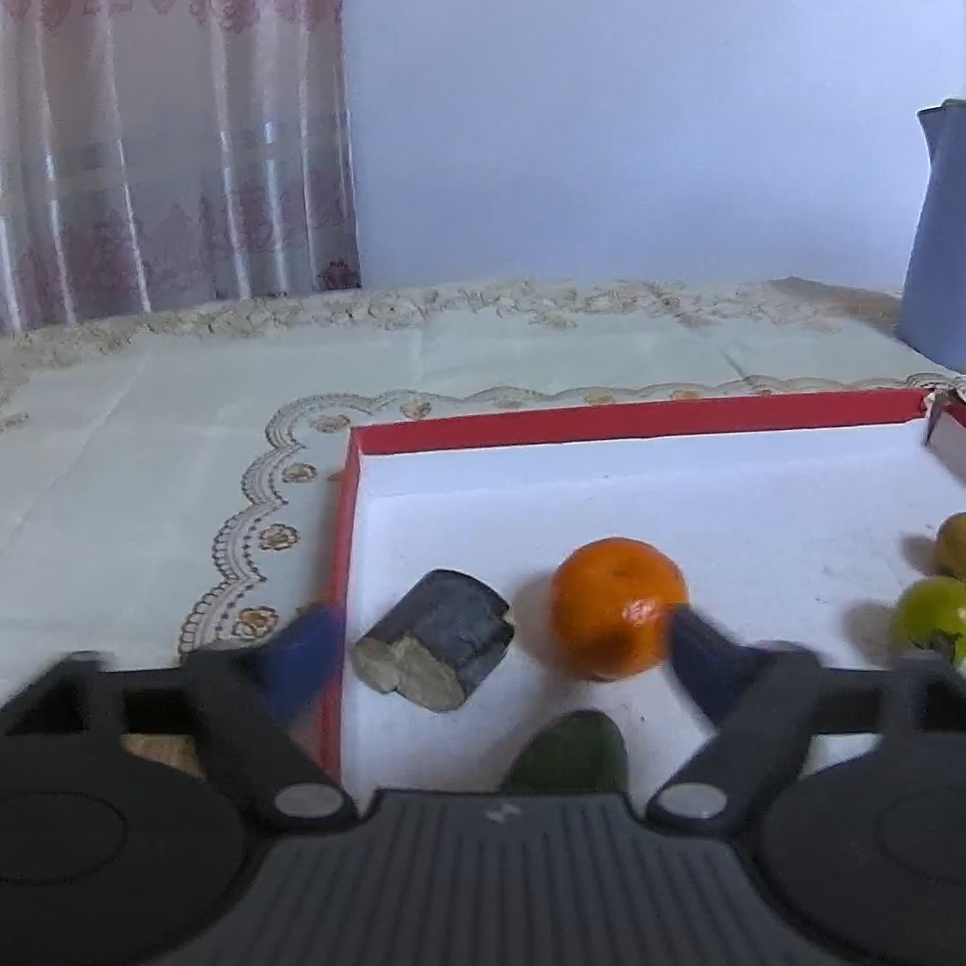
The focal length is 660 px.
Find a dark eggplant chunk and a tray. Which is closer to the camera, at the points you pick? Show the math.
Dark eggplant chunk: at (444, 636), depth: about 17.1 cm
Tray: at (800, 510), depth: about 27.0 cm
Compare the depths: 17.1 < 27.0
Closer: dark eggplant chunk
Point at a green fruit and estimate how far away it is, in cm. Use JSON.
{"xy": [937, 612], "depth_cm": 17.5}
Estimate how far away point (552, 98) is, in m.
1.003
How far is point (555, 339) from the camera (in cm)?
45.5
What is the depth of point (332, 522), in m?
0.268
